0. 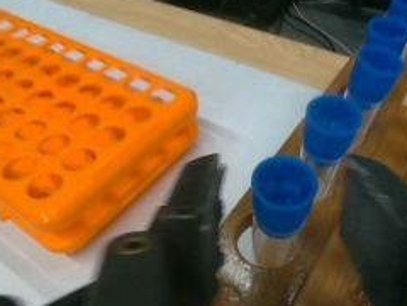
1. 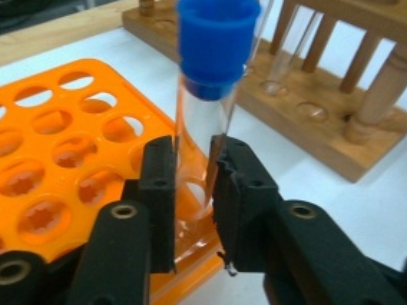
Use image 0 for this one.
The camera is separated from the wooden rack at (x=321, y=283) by eighteen centimetres.
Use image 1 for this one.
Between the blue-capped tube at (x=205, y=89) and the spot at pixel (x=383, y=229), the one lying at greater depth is the spot at pixel (x=383, y=229).
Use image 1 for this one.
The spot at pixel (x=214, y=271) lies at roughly twelve centimetres from the camera.
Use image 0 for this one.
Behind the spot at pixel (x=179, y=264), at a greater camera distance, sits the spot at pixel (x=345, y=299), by ten centimetres.
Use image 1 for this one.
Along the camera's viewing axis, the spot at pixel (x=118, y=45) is twenty-seven centimetres out.
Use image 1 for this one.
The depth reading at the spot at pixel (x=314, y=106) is twenty-one centimetres.
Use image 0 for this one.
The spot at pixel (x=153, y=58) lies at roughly thirty-seven centimetres from the camera.
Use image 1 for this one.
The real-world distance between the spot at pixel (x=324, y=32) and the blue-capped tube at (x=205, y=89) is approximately eighteen centimetres.
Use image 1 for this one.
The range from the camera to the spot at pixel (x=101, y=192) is eleven centimetres.
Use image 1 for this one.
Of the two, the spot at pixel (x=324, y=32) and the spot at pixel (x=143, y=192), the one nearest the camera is the spot at pixel (x=143, y=192).
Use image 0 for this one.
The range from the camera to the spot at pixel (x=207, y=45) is forty-two centimetres.
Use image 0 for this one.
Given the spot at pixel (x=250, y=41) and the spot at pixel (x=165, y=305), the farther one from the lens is the spot at pixel (x=250, y=41).
